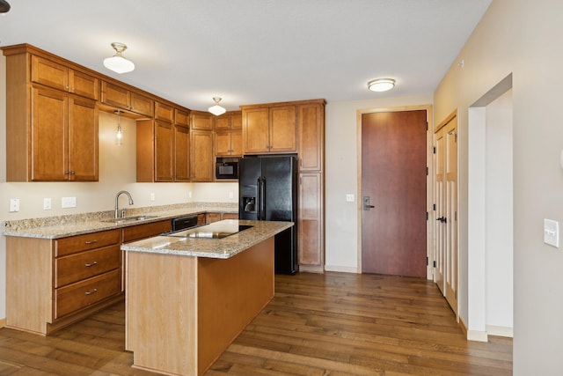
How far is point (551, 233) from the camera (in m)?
1.355
